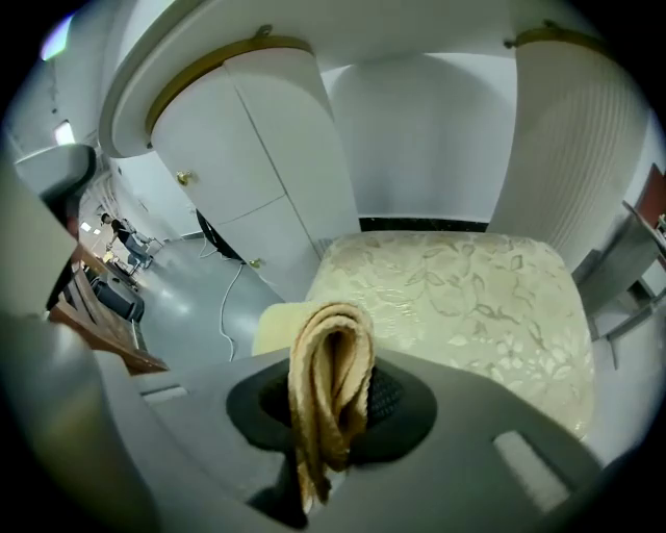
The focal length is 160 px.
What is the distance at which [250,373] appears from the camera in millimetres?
62

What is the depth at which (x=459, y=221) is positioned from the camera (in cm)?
59.7

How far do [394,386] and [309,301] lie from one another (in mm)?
125

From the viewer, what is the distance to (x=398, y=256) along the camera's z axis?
0.163 meters

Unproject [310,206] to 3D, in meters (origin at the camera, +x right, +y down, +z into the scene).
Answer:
(-0.041, -0.115, 0.286)

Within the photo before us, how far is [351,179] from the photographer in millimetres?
649

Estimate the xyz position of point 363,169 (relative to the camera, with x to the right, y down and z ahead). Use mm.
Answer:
(132, -413, 592)

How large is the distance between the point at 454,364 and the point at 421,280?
3.06 inches

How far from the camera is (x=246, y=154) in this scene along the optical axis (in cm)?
18.1

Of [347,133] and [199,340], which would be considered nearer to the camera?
[347,133]

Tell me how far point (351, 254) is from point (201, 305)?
1.177 meters

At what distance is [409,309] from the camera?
0.125 metres

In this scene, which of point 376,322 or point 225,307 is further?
point 225,307

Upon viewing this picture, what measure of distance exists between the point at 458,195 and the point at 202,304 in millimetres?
1558

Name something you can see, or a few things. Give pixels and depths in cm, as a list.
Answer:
- cushioned seat (458, 303): 11.2 cm
- cloth (331, 359): 8.4 cm

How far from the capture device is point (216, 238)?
929 mm

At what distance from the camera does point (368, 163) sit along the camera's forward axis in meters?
0.566
